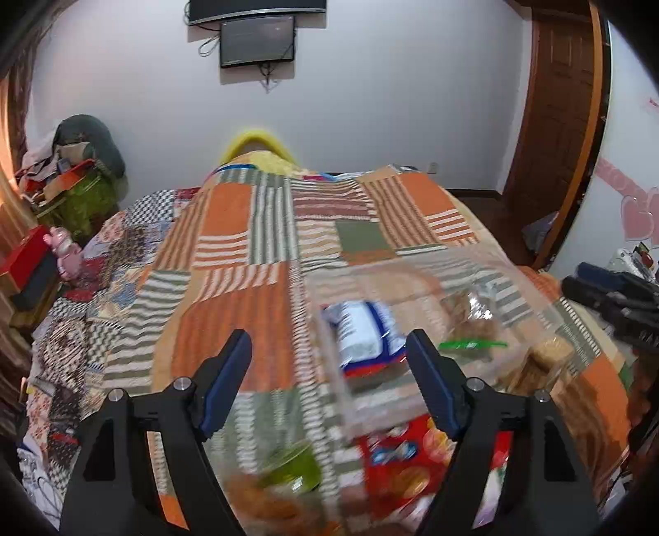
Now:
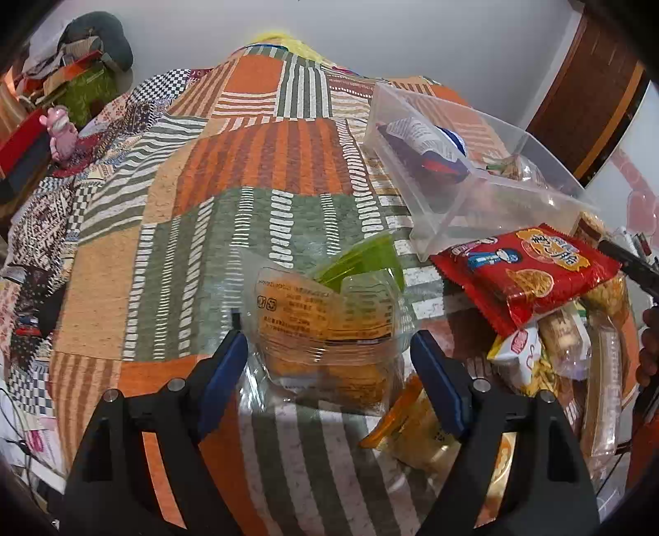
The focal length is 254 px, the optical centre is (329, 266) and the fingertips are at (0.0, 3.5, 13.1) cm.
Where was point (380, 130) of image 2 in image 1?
[322, 313]
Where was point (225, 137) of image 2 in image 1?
[204, 312]
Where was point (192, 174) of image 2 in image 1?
[181, 361]
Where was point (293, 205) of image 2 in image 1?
[253, 403]
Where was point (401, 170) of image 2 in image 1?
[334, 365]
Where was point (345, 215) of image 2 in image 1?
[290, 412]
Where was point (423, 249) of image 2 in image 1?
[350, 433]
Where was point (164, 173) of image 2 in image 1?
[159, 357]
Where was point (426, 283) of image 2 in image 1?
[349, 461]
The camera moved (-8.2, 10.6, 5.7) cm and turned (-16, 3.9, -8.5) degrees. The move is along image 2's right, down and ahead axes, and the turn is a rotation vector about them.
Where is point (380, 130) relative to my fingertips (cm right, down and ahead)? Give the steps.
In image 1: (322, 313)
Lens distortion: too large to triangulate
Depth by eye ≈ 21.3 cm
Right of the camera ≈ 4.8 cm
Down from the camera ≈ -12.9 cm
From the fingertips = (right, down, depth) - fingertips = (4.8, -12.9, 21.3) - (0.0, 3.5, 13.1) = (4.8, -16.4, 8.2) cm
Would closing now pinch that exact spot? no
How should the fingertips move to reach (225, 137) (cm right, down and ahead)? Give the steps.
In image 1: (204, 312)
Lens distortion: too large to triangulate
Depth by eye ≈ 24.4 cm
Right of the camera ≈ -11.9 cm
Down from the camera ≈ -14.6 cm
From the fingertips = (right, down, depth) - fingertips = (-11.9, -14.6, 24.4) - (0.0, 3.5, 13.1) = (-11.9, -18.1, 11.3) cm
Would closing now pinch that exact spot? no
